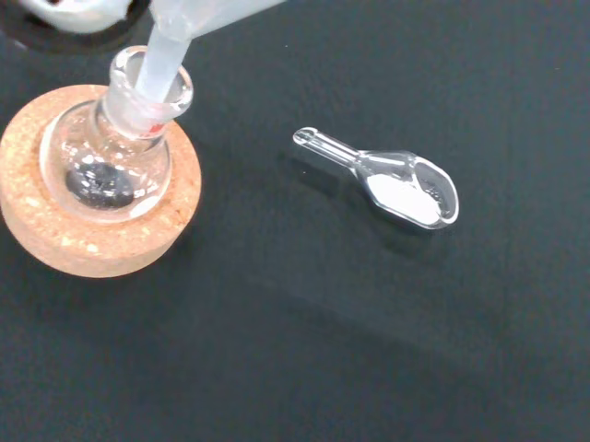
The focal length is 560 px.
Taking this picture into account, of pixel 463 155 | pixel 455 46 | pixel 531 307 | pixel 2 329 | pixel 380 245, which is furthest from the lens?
pixel 455 46

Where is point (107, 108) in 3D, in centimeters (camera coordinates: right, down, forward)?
(-6.3, -3.8, 18.7)

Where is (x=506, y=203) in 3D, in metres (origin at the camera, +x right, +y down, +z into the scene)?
(0.139, -0.012, 0.378)

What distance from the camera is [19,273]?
23.0cm

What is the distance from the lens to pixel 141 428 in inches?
8.99

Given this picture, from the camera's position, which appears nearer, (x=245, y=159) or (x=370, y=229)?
(x=245, y=159)

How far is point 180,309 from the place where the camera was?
9.97 inches

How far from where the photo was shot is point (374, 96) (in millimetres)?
361

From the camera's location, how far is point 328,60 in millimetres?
354

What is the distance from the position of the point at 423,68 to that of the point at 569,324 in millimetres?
195

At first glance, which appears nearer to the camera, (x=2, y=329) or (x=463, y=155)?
(x=2, y=329)

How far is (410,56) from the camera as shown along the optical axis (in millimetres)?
391

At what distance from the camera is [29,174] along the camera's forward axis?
0.217 metres

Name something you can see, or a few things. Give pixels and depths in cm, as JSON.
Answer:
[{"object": "round-bottom flask", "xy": [115, 160], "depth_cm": 21.0}]

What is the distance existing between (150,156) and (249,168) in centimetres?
8.7

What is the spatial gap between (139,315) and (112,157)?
7.4 centimetres

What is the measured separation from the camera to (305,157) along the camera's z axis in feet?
1.040

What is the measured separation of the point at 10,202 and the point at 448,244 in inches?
9.36
